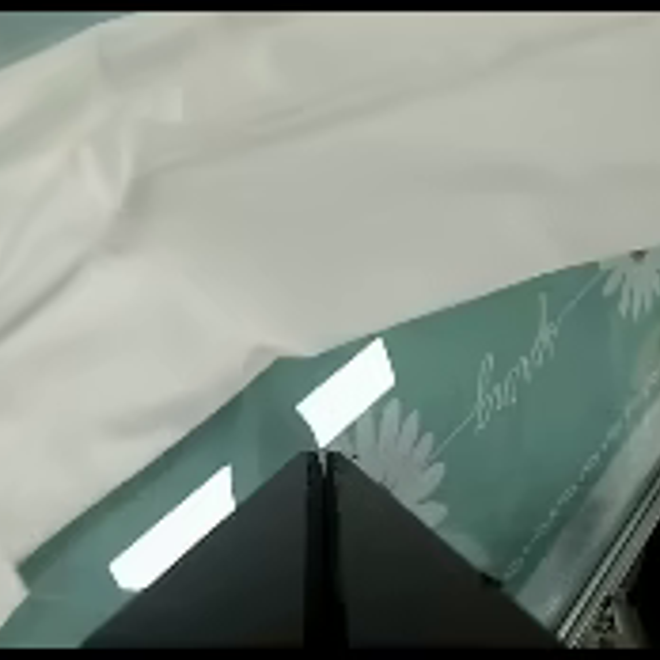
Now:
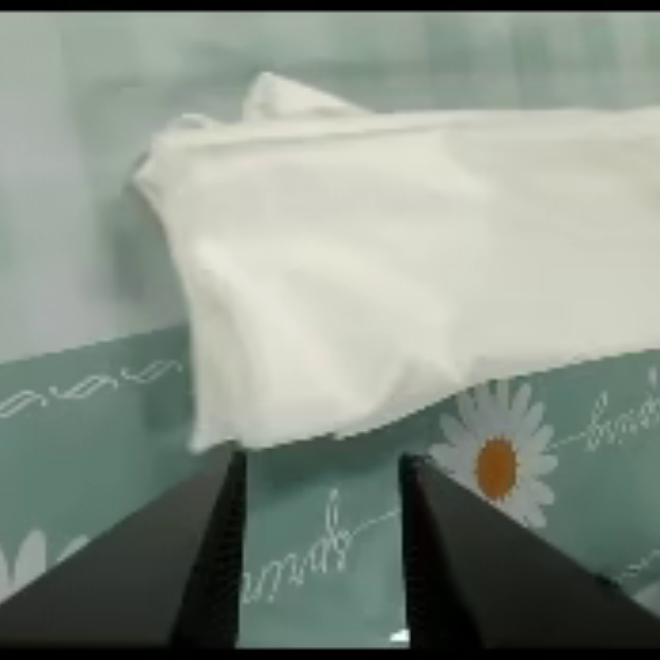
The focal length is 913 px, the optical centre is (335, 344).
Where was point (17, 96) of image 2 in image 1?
out of view
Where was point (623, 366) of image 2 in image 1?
[508, 304]
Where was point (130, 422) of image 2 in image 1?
out of view
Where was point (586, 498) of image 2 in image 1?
[482, 487]
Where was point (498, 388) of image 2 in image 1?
[358, 425]
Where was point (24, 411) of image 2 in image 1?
out of view
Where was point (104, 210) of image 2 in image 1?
out of view
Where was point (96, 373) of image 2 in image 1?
out of view
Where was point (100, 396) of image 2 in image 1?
out of view
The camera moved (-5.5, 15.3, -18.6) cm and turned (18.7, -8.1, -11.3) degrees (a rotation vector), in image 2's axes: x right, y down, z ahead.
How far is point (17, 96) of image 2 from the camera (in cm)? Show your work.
Same point in image 1: out of view, so can't triangulate
Estimated depth ~ 39.9 cm
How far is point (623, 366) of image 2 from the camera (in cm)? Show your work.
Same point in image 1: (508, 304)
Lens distortion: small
Corrected for the turn = (508, 304) rotated by (-18.7, 8.1, 11.3) degrees = (632, 665)
Disparity in y = 665 - 366 = 299 px
Pixels from centre = 665 - 344 = 321 px
Depth = (focal length * move down - pixels from centre * move ahead) / disparity = (913 * 15.3 - 321 * (-18.6)) / 299 = (13968.9 - (-5970.6)) / 299 = 19939.5 / 299 = 66.7 cm
